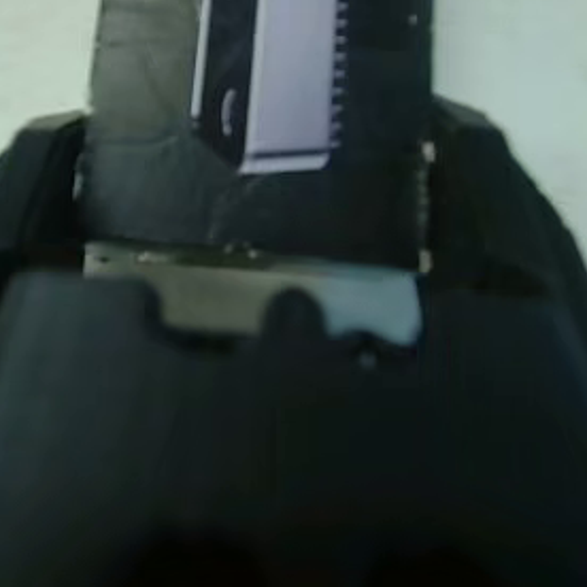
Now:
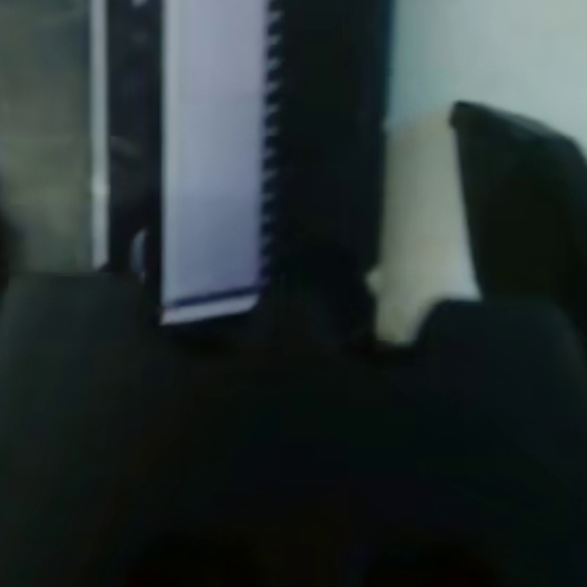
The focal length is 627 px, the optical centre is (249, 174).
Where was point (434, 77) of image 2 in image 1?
out of view
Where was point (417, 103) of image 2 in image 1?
out of view
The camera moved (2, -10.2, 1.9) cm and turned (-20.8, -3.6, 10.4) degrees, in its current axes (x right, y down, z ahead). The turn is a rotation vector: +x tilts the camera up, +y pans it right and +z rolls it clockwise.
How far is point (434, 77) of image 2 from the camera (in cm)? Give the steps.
Same point in image 1: out of view, so can't triangulate
Estimated depth ≈ 11.9 cm
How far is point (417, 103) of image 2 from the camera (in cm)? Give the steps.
Same point in image 1: out of view, so can't triangulate
Estimated depth ≈ 11.9 cm
